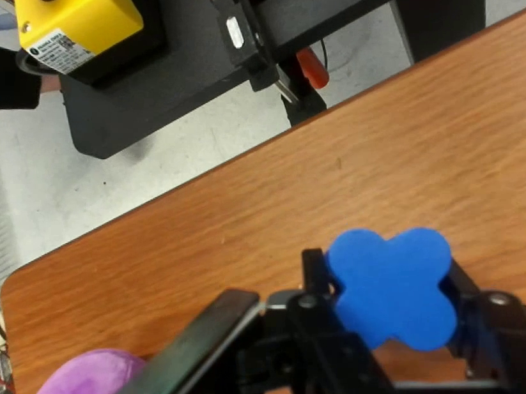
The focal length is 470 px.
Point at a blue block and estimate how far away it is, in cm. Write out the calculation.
Location: (393, 287)
Opposite edges: (339, 294), (439, 286)
Span in the image = √((439 − 339)² + (294 − 286)²) = 100 px
Physical span ≈ 3.0 cm
Depth = focal length × physical span ÷ span in the image = 470 × 3.0 ÷ 100 = 14.1 cm
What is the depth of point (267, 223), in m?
0.23
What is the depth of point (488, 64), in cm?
20.6
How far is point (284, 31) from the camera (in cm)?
29.5
